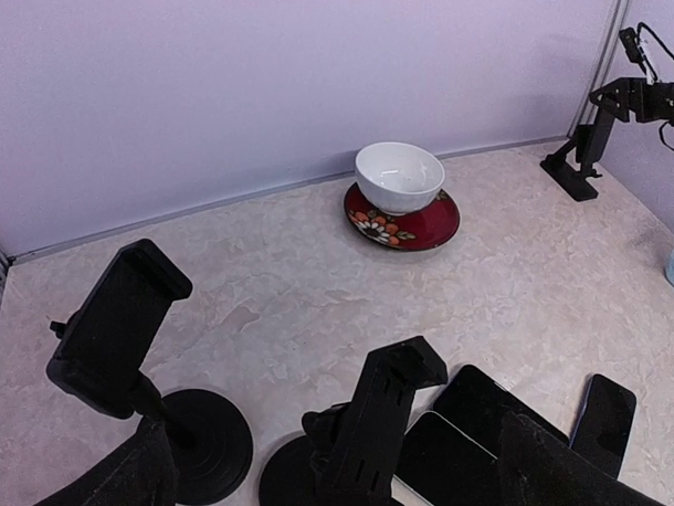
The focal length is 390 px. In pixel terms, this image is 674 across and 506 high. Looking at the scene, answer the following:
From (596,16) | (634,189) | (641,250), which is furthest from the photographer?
(634,189)

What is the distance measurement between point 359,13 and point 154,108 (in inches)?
11.43

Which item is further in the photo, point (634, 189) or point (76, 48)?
point (634, 189)

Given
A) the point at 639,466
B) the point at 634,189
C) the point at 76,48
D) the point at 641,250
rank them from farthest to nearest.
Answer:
the point at 634,189 > the point at 641,250 > the point at 76,48 > the point at 639,466

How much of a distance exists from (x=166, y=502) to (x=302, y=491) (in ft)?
0.780

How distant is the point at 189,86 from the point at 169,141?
82 mm

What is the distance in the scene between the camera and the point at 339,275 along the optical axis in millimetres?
462

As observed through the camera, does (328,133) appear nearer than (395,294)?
No

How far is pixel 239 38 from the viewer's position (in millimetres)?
411

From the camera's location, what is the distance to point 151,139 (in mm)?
457

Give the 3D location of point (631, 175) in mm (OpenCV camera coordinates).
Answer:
(661, -174, 691)

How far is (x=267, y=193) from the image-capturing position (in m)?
0.579

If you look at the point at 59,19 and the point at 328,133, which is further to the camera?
the point at 328,133

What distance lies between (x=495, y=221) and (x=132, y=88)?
52.4 centimetres

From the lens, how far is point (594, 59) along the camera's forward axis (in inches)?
25.69

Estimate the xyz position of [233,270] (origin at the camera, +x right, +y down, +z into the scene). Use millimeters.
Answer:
(-124, 21, 460)

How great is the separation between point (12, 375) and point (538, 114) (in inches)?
38.96

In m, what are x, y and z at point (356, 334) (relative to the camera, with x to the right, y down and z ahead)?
(0.021, 0.086, 0.408)

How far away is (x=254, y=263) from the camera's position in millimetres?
468

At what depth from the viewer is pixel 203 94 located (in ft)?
1.460

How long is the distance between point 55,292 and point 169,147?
0.247 m

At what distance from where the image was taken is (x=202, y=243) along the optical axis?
486 millimetres

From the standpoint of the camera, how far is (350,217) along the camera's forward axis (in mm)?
505
